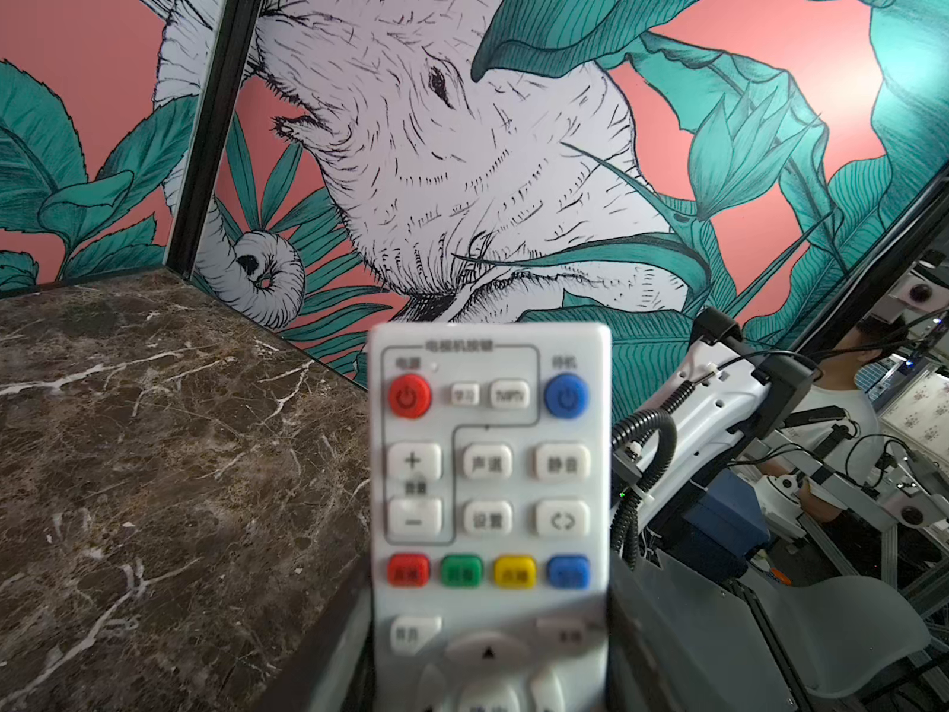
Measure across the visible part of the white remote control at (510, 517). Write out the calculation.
Physical size ~ 4.7 cm
Opposite edges: (370, 517), (608, 517)
Size in the image = 608 - 370 = 238 px
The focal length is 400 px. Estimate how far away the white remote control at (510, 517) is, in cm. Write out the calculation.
Distance = focal length * physical size / size in the image = 400 * 4.7 / 238 = 7.9 cm
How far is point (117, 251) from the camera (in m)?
0.643
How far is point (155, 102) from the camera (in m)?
0.585
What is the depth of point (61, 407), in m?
0.424
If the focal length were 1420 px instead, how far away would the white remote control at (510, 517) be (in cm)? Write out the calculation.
Distance = focal length * physical size / size in the image = 1420 * 4.7 / 238 = 28.0 cm
